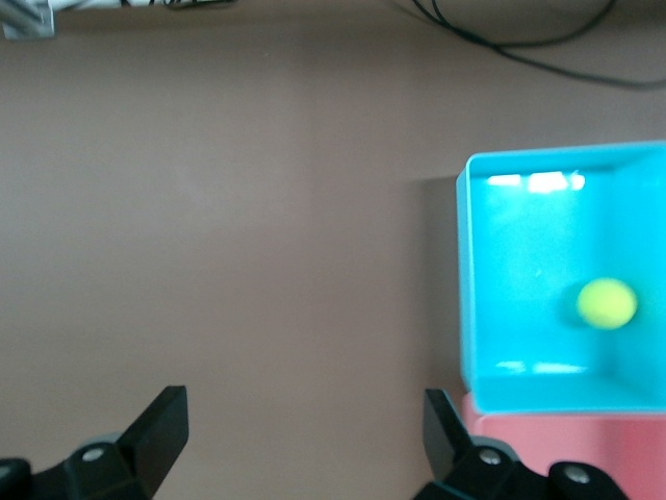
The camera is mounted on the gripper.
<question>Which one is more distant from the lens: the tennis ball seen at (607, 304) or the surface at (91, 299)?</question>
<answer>the surface at (91, 299)</answer>
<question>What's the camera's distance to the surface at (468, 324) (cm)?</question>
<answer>50.1 cm</answer>
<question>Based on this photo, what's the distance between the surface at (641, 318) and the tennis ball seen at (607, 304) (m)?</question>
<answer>0.045 m</answer>
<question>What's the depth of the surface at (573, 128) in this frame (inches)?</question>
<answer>21.9 in</answer>
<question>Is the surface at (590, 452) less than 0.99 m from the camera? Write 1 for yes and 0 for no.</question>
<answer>1</answer>
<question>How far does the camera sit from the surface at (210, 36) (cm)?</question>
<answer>59.0 cm</answer>
